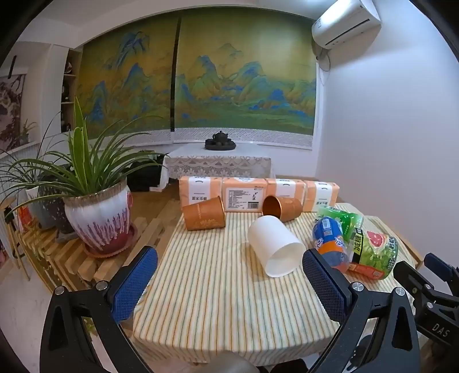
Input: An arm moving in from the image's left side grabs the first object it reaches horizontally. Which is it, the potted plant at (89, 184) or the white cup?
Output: the potted plant
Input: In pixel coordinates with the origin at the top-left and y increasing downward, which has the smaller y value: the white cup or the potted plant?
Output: the potted plant
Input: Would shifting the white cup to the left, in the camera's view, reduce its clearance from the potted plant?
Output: yes
